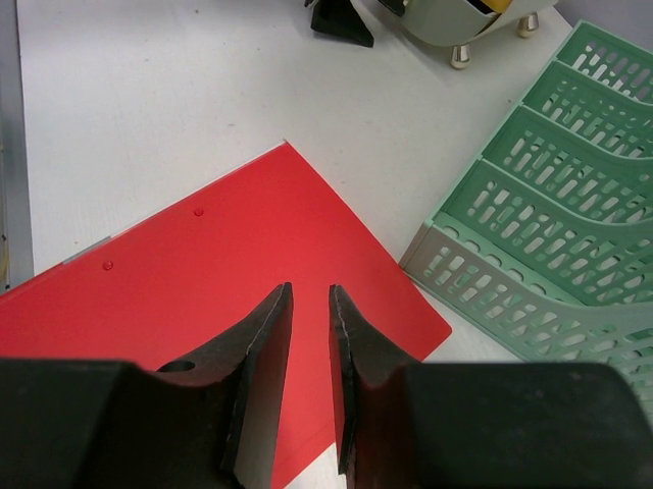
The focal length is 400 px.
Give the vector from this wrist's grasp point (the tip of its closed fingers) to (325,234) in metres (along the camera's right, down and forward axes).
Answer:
(0.006, -0.031, 0.216)

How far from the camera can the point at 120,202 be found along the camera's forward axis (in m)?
0.378

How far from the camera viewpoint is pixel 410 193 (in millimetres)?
409

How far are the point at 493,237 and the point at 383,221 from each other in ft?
0.344

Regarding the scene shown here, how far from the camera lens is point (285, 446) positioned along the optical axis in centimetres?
29.4

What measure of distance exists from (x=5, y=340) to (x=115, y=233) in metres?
0.117

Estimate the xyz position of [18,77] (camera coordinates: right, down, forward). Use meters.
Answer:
(-0.347, -0.195, 0.445)

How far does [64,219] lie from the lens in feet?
1.198

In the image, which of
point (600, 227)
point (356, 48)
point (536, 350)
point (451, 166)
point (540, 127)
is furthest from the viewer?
point (356, 48)

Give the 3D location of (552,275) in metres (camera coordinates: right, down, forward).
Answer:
(0.206, 0.023, 0.363)

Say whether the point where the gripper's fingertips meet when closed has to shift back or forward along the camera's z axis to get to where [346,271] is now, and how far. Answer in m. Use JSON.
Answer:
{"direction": "forward", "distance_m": 0.205}

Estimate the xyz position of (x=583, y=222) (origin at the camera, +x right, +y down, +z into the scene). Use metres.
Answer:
(0.196, -0.021, 0.303)

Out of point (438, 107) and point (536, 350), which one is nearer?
point (536, 350)

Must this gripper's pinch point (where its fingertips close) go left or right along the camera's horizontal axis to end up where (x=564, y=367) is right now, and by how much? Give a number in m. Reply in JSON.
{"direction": "right", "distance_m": 0.027}

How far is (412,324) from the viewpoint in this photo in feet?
1.125

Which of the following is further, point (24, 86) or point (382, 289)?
point (24, 86)

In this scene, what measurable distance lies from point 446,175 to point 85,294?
357mm

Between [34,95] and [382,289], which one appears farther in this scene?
[34,95]

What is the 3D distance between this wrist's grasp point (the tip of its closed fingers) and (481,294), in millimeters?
207

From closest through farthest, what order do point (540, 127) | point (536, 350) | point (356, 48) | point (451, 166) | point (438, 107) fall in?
point (536, 350) < point (540, 127) < point (451, 166) < point (438, 107) < point (356, 48)

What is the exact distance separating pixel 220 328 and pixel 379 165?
0.230m

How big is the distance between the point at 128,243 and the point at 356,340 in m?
0.307

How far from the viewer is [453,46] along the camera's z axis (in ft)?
1.604

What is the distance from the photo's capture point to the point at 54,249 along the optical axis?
352 millimetres

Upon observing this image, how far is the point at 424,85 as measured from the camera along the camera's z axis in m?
0.482

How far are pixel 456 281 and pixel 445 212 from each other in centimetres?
9.3

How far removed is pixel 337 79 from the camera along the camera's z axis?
474 mm
